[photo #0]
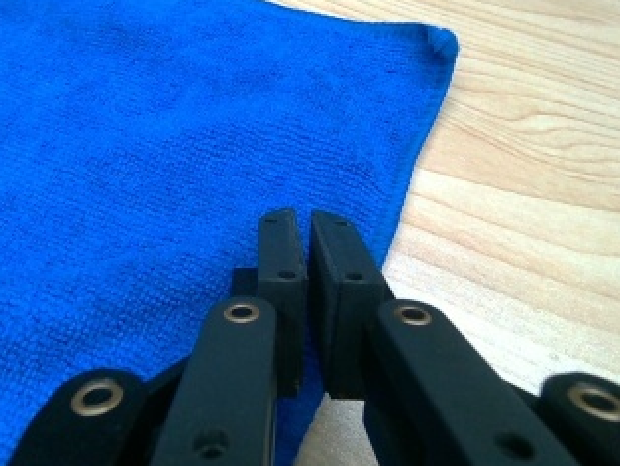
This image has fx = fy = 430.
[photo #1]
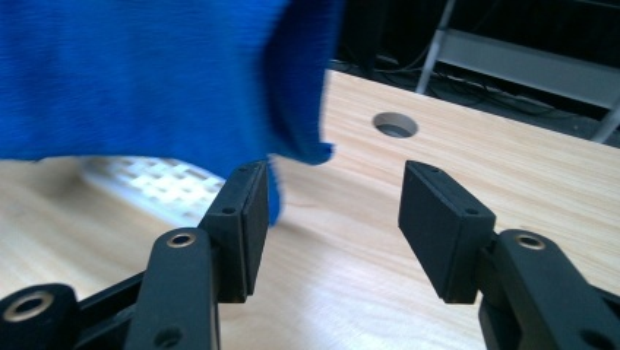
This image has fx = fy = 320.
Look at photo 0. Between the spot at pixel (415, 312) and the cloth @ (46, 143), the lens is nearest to the spot at pixel (415, 312).
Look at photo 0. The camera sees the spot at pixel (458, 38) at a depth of 7.0 inches.
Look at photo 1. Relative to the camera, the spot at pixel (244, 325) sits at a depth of 7.3 inches.
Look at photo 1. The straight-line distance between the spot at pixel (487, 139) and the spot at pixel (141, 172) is 13.5 inches.
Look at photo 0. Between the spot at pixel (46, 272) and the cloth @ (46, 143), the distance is 1.9 inches.
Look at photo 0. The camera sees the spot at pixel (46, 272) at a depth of 3.6 inches.
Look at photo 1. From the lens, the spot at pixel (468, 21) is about 62.2 inches away.
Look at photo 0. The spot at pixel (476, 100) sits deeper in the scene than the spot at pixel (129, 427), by 4.3 inches.
